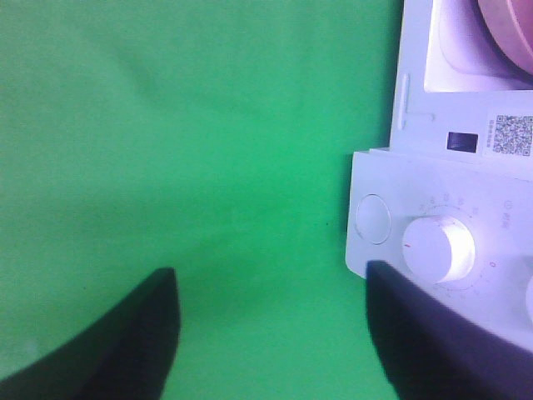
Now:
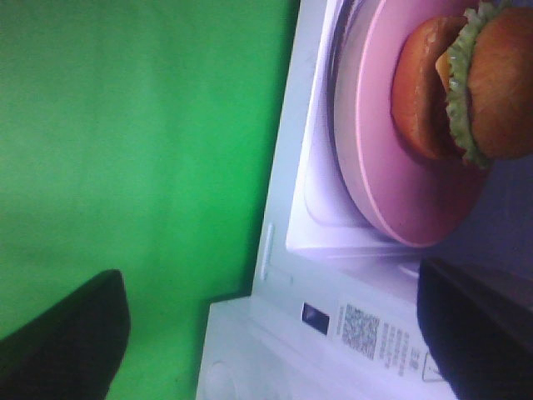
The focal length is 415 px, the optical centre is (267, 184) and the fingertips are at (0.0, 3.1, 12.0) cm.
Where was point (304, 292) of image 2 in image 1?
[448, 122]
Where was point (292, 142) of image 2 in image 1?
out of view
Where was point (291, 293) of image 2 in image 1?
[434, 128]
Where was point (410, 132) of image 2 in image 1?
out of view
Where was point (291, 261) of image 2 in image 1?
[432, 98]
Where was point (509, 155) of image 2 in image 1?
out of view
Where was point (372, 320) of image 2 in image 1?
[527, 120]
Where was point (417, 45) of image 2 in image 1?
out of view
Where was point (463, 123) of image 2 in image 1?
out of view
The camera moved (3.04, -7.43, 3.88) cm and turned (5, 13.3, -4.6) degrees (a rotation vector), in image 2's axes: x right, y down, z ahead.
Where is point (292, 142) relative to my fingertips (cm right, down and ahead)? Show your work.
Match in image 1: out of view, so can't triangulate
Estimated depth ~ 27.9 cm
Right of the camera = (x - centre x) * depth / focal length = (292 - 267) * 27.9 / 415 = 1.7 cm
Down from the camera = (y - centre y) * depth / focal length = (142 - 184) * 27.9 / 415 = -2.8 cm
From the fingertips = (right, down, depth) - fingertips = (1.7, -2.8, 27.9) - (0.0, 3.1, 12.0) = (1.7, -5.9, 15.9) cm
Between the fingers? no
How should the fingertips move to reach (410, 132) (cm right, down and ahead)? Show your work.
Match in image 1: out of view, so can't triangulate
Estimated depth ~ 29.0 cm
Right of the camera = (x - centre x) * depth / focal length = (410 - 267) * 29.0 / 415 = 10.0 cm
Down from the camera = (y - centre y) * depth / focal length = (132 - 184) * 29.0 / 415 = -3.6 cm
From the fingertips = (right, down, depth) - fingertips = (10.0, -3.6, 29.0) - (0.0, 3.1, 12.0) = (10.0, -6.7, 17.0) cm
Between the fingers? no
